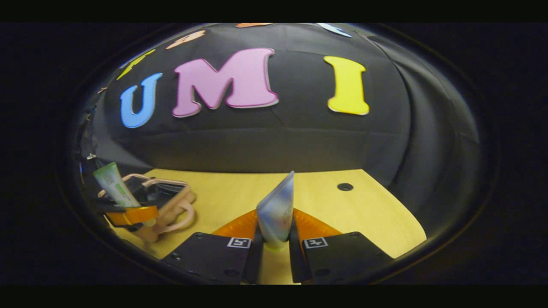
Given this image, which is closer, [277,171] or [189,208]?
[189,208]

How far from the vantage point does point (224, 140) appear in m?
0.414

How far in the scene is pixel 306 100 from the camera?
0.332 m

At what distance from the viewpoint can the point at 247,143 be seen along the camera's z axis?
426mm

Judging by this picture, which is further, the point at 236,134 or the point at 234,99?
the point at 236,134

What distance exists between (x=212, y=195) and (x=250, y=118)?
0.291m

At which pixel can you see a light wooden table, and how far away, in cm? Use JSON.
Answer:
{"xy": [342, 214], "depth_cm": 25.3}

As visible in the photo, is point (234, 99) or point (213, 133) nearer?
point (234, 99)

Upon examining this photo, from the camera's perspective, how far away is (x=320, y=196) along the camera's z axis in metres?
0.329

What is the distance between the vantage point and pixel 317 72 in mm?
268

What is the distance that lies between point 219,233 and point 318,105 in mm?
412

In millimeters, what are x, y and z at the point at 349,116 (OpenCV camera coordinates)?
(255, -186, 354)

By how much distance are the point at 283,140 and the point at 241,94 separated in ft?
0.720

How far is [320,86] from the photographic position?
0.299 m

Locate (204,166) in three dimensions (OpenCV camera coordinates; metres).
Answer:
(-0.294, 0.009, 0.491)

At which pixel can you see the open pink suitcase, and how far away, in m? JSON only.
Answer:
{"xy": [171, 201], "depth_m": 0.232}

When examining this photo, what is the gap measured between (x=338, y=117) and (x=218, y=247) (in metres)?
0.454

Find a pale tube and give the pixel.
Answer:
(278, 211)

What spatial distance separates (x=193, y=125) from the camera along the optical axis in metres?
0.368

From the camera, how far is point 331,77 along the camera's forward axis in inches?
10.85
